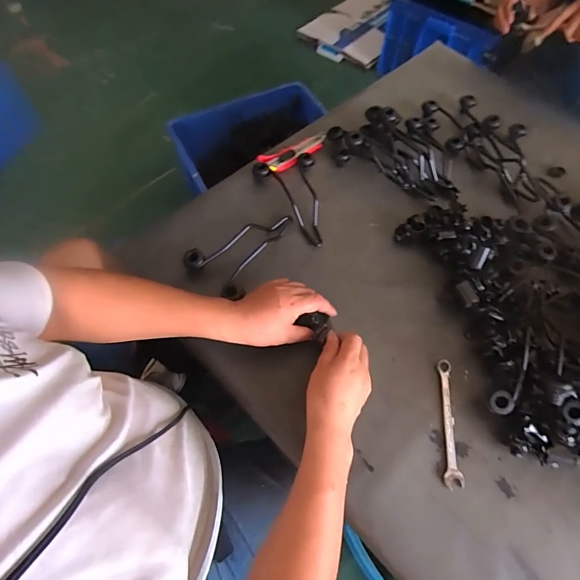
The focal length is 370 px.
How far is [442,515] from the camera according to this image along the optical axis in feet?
1.505

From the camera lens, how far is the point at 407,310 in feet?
1.979

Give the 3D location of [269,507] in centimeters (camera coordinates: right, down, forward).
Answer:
(-2.9, 30.6, 52.7)

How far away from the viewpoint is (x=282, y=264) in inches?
24.67

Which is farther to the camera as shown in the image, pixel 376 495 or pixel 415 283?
pixel 415 283

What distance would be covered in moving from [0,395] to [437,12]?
205.3 cm

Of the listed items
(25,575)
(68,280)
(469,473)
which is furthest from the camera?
(469,473)

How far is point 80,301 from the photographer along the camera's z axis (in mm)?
445

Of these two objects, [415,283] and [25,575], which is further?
[415,283]

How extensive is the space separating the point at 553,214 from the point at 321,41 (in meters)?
1.944

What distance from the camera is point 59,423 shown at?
11.29 inches

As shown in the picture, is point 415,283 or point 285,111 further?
point 285,111

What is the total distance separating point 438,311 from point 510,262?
14.3 cm

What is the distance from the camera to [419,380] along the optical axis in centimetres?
53.8

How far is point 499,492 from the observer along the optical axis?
481 mm

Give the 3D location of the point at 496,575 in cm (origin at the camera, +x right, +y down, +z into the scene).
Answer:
(23.8, 32.9, 43.3)

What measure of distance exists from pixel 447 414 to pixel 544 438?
116mm

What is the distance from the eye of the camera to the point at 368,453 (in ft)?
1.614

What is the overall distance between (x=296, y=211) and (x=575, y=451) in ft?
1.708

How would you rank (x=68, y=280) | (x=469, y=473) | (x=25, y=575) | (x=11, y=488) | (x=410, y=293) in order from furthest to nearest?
(x=410, y=293)
(x=469, y=473)
(x=68, y=280)
(x=11, y=488)
(x=25, y=575)

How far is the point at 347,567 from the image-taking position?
3.342ft

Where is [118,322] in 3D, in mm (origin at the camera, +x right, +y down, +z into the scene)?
(-214, 40, 468)

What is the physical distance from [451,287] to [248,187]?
39.8 centimetres
